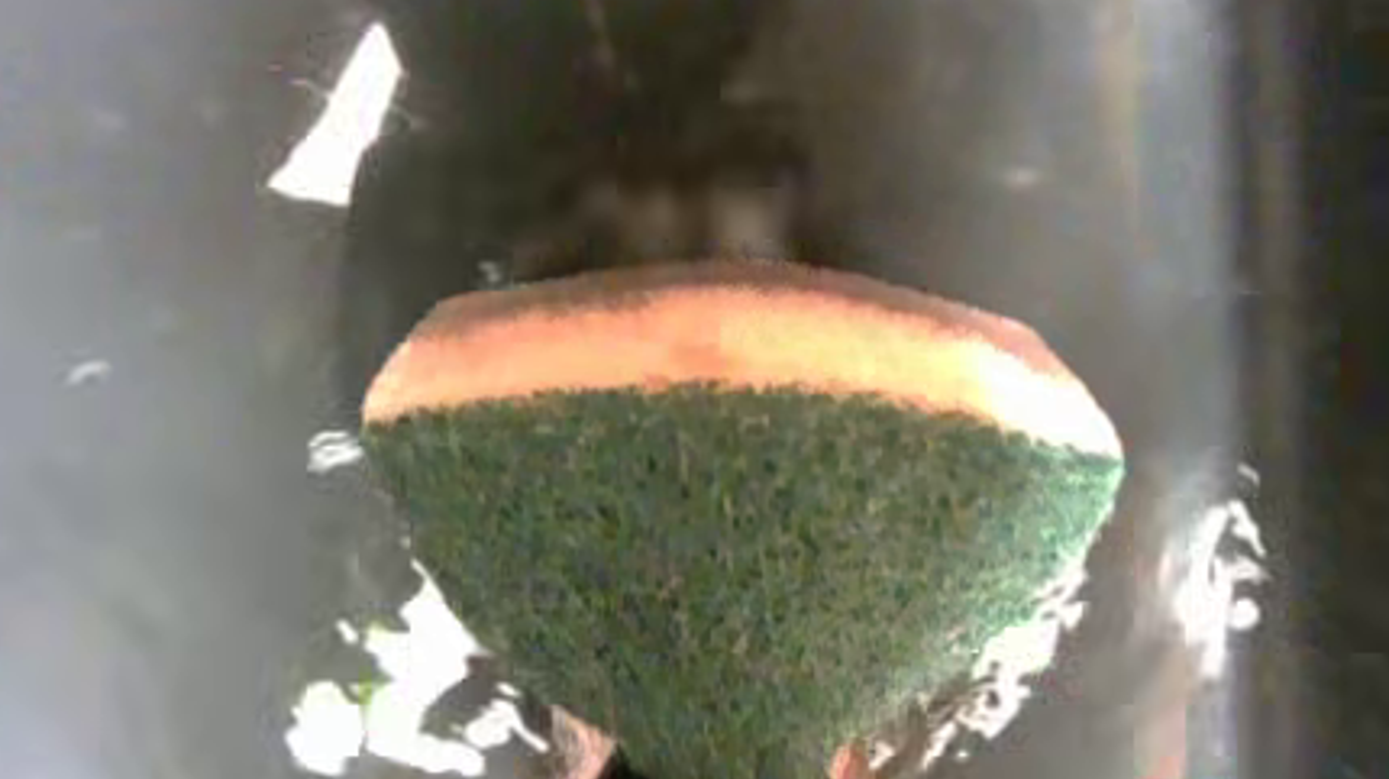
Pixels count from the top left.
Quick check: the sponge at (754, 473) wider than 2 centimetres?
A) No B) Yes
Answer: B) Yes
